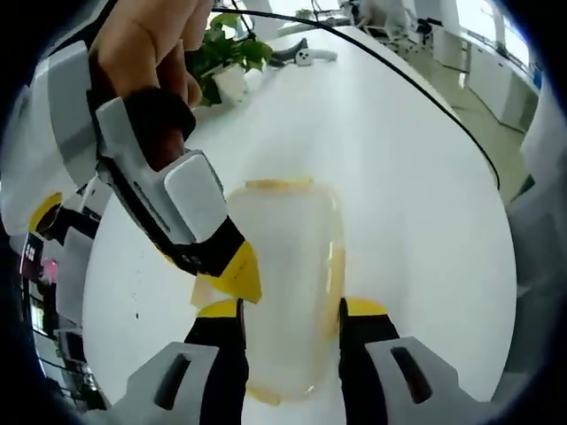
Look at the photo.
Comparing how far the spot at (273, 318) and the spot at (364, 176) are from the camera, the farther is the spot at (364, 176).
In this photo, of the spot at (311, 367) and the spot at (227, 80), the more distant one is the spot at (227, 80).
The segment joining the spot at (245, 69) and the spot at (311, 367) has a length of 60 centimeters.
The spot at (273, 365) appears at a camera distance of 15 centimeters.
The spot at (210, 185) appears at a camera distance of 6 centimeters.
